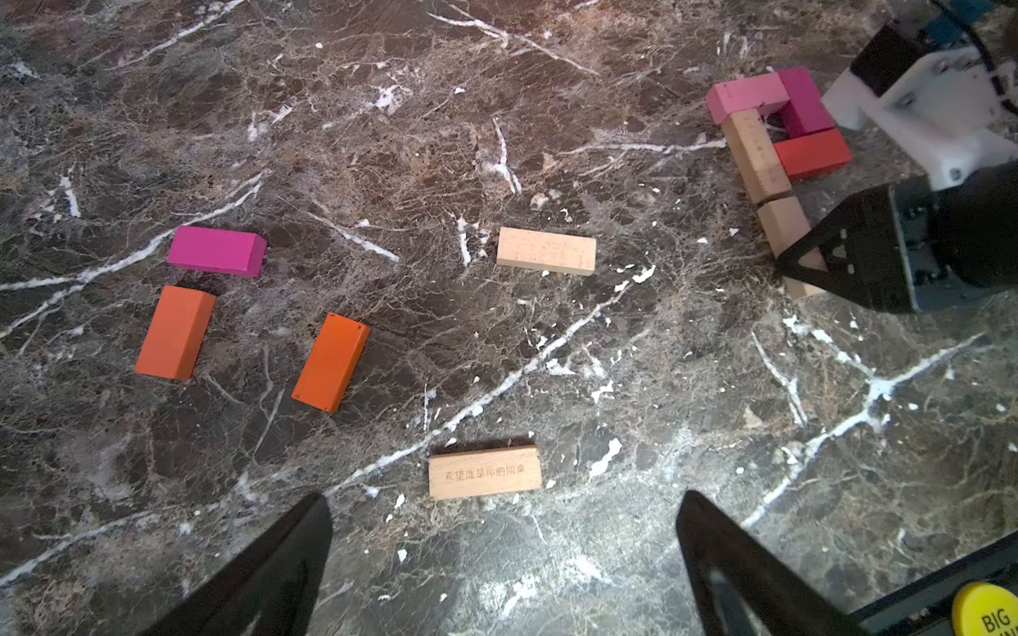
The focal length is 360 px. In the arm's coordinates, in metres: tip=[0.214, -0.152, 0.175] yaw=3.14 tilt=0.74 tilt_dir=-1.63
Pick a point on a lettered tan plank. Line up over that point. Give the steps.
Lettered tan plank: pixel (483, 471)
Spot straight below the gripper: (490, 451)
Gap right in the image ≈ -0.004 m
Gap up in the image ≈ -0.012 m
Image right, in the arm's axes = (cos(yaw), sin(yaw)) = (cos(3.14), sin(3.14)) = (-1.000, 0.002)
Image up, in the arm's axes = (-sin(yaw), cos(yaw)) = (-0.002, -1.000)
Move = gap right · image right + gap up · image up = -0.004 · (-1.000, 0.002) + (-0.012) · (-0.002, -1.000) = (0.004, 0.012) m
Goal = tip + move = (0.214, -0.152) + (0.004, 0.012) = (0.218, -0.140) m
Length of the move = √(0.004² + 0.012²) = 0.013 m
Lined up already (within 0.02 m)? 0.013 < 0.02, so yes
